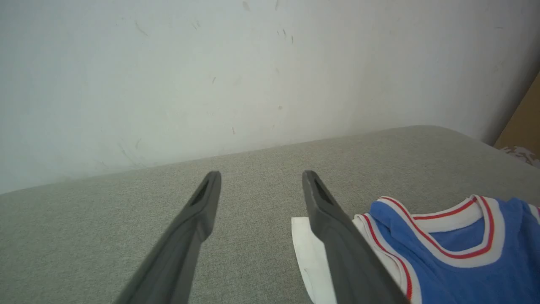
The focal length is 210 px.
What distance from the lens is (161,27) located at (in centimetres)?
39.0

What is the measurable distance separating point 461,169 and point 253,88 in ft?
1.420

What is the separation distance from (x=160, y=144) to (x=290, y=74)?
14.03 inches

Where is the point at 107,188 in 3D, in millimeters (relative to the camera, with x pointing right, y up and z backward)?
(-263, -70, -336)

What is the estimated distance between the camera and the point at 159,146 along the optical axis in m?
0.510

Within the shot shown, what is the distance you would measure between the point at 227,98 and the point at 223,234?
1.084 feet

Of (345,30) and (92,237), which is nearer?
(92,237)

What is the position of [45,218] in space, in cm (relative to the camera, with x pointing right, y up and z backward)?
(-31.3, -10.2, -27.7)

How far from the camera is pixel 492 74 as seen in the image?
2.133ft

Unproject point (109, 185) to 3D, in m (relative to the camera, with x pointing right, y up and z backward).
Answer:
(-0.267, -0.066, -0.345)

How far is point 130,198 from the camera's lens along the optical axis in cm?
30.9

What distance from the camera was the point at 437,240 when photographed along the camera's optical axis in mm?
228

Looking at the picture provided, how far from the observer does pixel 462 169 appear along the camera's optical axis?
1.138 feet

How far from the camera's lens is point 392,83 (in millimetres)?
579

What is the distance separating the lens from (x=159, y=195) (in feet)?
1.021

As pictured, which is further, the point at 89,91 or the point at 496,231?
the point at 89,91

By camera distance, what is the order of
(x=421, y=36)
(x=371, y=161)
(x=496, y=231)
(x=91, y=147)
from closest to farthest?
(x=496, y=231) → (x=371, y=161) → (x=91, y=147) → (x=421, y=36)

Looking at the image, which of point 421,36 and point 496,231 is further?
point 421,36

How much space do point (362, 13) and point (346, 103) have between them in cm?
21.5

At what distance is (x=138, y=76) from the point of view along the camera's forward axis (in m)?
0.423

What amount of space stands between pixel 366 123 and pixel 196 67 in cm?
49.6

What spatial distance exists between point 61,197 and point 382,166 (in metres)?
0.528

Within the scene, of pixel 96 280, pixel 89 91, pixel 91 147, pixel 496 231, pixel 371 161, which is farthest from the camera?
pixel 91 147
